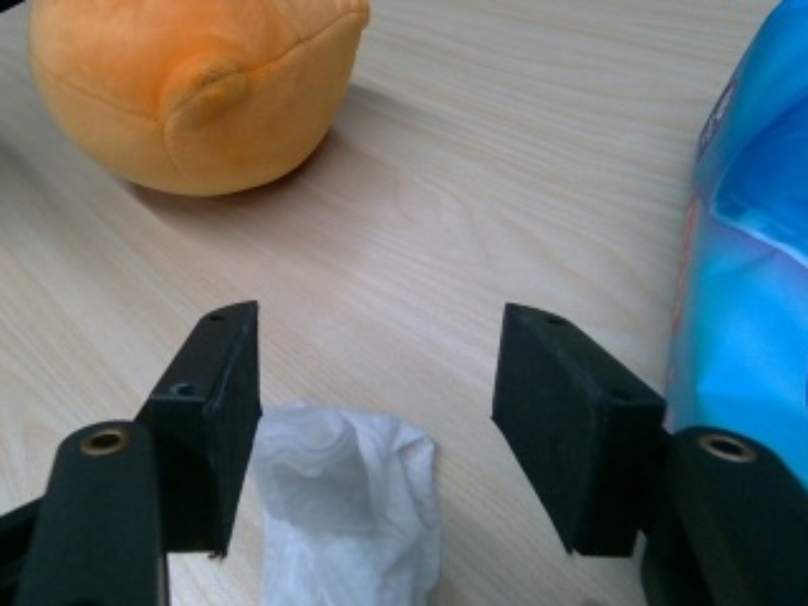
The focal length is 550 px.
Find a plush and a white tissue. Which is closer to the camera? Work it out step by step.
Plush: at (193, 87), depth ≈ 19.0 cm
White tissue: at (342, 460), depth ≈ 12.5 cm
Comparison: 12.5 < 19.0
Answer: white tissue
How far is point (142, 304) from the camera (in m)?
0.234
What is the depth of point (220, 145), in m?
0.209
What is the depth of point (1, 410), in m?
0.212
